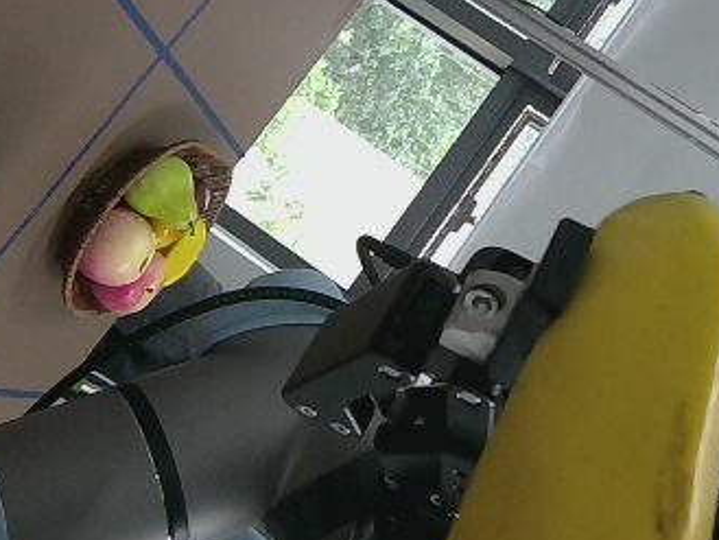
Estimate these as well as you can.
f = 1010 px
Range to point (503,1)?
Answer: 1.389 m
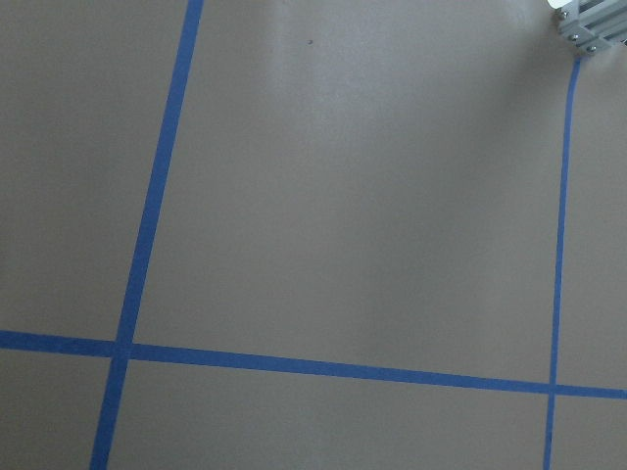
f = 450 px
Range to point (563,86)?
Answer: 0.490 m
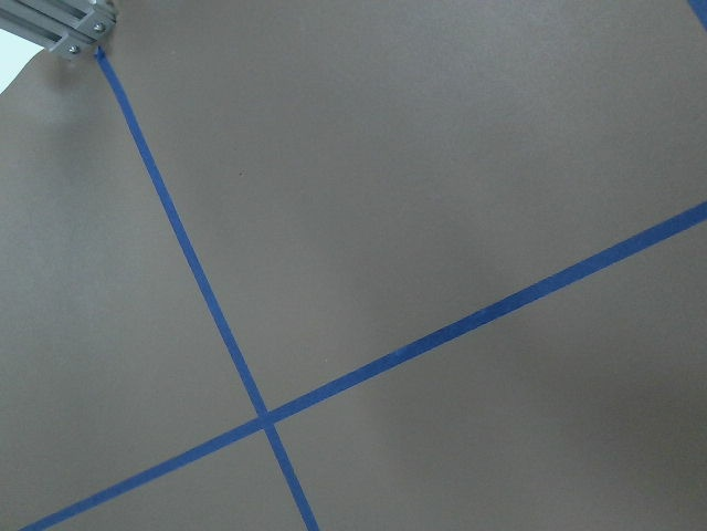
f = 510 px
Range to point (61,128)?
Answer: 0.482 m
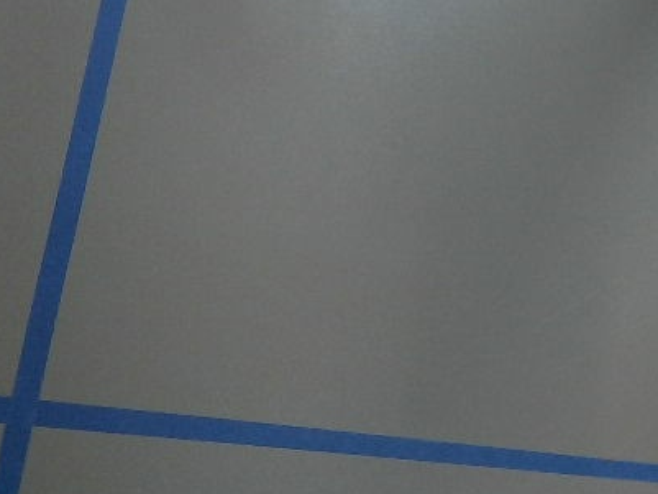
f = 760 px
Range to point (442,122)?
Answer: 0.387 m
